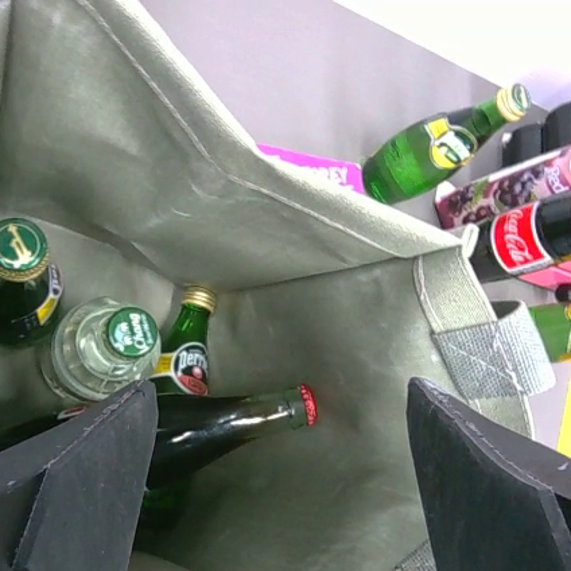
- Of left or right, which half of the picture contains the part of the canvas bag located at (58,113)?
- Left.
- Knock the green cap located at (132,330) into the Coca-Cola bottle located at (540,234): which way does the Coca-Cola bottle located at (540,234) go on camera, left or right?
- Right.
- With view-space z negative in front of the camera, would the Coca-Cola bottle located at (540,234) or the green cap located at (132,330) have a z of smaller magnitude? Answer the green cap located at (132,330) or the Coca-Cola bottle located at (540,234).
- The green cap.
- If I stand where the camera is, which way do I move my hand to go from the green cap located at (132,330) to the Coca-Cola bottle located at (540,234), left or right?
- Right.
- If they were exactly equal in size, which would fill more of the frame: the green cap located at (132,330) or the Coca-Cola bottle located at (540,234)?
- The green cap.
